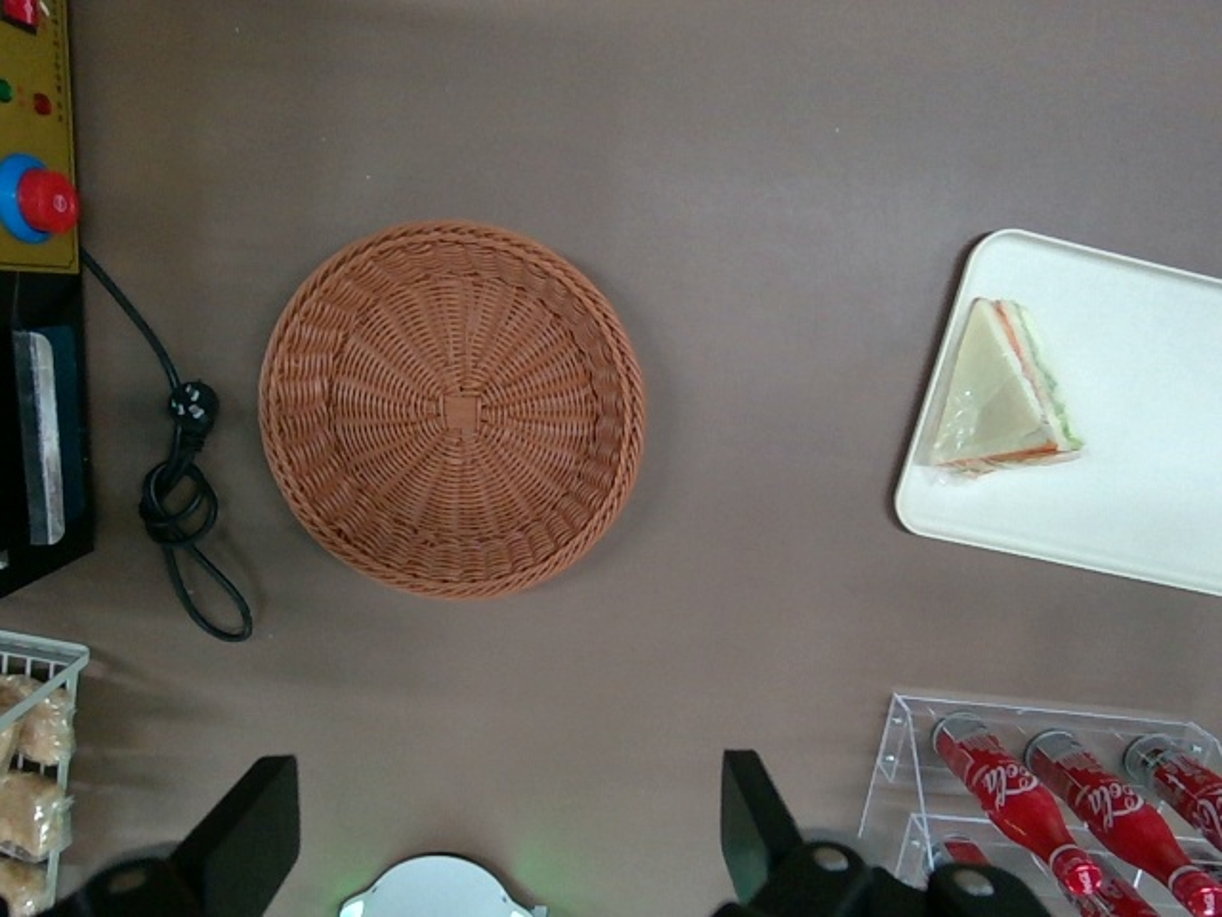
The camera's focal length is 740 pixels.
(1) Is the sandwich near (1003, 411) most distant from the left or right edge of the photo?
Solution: Left.
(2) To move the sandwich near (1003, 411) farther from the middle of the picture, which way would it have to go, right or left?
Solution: Right.
